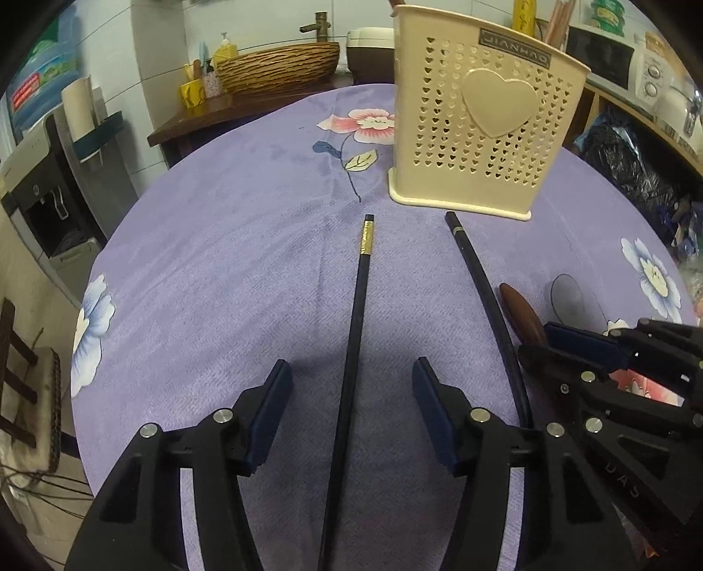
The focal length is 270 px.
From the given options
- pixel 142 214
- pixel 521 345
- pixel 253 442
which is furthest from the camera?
pixel 142 214

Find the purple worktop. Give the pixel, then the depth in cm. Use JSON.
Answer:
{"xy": [219, 272], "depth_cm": 16.2}

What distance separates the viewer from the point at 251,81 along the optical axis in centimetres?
51.5

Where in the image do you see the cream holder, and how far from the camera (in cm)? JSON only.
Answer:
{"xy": [478, 118], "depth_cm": 13.6}

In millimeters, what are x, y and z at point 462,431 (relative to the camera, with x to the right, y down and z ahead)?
(34, 42, 70)

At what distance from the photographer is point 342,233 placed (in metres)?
0.18

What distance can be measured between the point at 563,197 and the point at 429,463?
32.0cm

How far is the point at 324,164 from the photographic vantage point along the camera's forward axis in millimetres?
242

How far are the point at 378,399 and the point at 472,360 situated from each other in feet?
0.17

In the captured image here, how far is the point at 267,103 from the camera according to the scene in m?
0.53

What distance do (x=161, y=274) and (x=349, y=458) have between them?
0.17m

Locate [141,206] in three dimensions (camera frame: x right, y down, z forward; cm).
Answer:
(-24.2, -10.2, 22.6)

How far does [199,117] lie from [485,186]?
0.73 m

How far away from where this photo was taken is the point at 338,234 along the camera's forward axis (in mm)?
180

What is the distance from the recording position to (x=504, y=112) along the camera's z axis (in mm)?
127

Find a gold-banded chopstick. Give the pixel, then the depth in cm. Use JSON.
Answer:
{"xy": [353, 333], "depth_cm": 13.7}

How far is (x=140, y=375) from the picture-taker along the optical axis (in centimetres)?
11.7

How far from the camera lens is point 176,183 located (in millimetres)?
247

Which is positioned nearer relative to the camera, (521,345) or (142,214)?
(521,345)

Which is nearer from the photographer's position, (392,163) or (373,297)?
(373,297)
